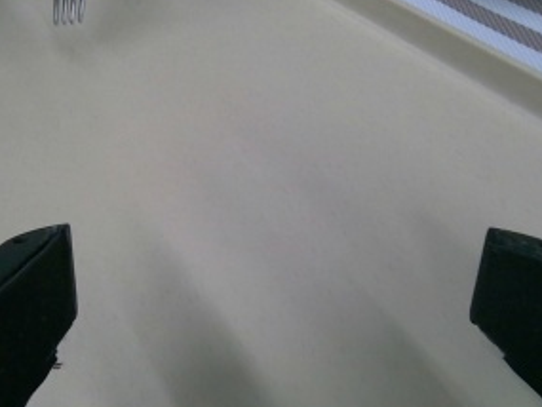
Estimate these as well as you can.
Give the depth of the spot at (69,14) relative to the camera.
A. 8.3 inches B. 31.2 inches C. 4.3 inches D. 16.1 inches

A.

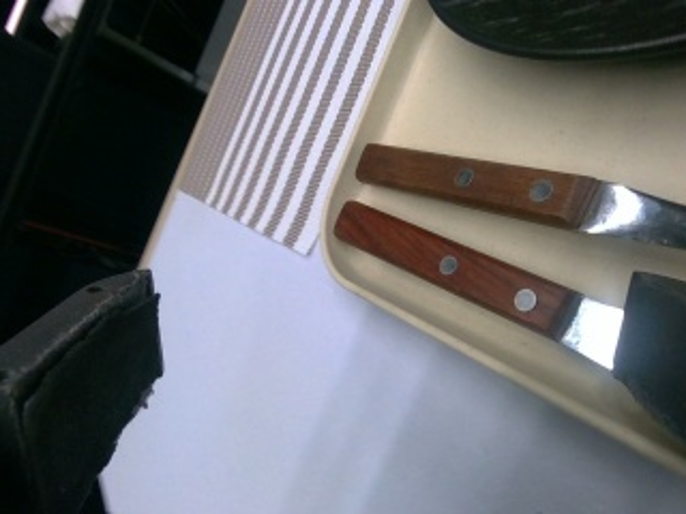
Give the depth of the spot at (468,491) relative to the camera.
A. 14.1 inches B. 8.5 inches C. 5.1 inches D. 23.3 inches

C.

